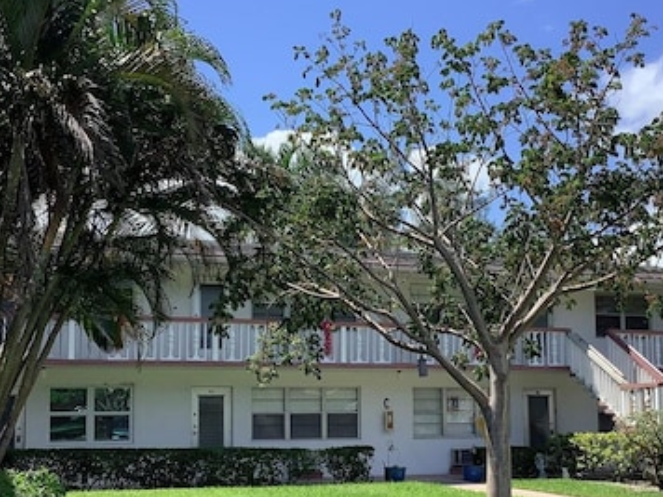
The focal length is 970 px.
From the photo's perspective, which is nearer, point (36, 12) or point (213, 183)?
point (36, 12)

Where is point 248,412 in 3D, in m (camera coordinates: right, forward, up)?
(-2.09, 24.11, -4.12)

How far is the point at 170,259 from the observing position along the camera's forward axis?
543 inches

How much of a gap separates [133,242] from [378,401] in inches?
508

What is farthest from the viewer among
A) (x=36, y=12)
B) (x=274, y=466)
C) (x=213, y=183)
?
(x=274, y=466)

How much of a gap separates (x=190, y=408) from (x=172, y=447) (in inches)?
41.4

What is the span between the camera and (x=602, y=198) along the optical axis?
11.2 meters

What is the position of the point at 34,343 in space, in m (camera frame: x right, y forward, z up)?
(-3.81, 12.37, -1.22)

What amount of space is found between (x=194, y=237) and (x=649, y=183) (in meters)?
6.22

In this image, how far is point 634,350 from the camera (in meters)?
24.6

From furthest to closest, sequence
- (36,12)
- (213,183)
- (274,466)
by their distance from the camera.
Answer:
(274,466), (213,183), (36,12)

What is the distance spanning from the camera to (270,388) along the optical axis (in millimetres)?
24527

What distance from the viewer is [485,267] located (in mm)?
13519

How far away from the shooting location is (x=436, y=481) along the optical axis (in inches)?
912

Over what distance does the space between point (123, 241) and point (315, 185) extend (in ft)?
9.63

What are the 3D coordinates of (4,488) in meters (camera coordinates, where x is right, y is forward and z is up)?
(-2.83, 8.28, -2.08)

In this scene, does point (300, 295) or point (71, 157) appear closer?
point (71, 157)

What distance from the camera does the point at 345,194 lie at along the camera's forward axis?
483 inches

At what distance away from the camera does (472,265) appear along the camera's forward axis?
531 inches

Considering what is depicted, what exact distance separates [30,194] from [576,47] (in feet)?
22.0

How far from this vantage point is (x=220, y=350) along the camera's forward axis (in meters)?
22.5

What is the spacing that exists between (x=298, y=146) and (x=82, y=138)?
12.2ft

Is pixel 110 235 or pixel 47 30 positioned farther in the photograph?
pixel 110 235
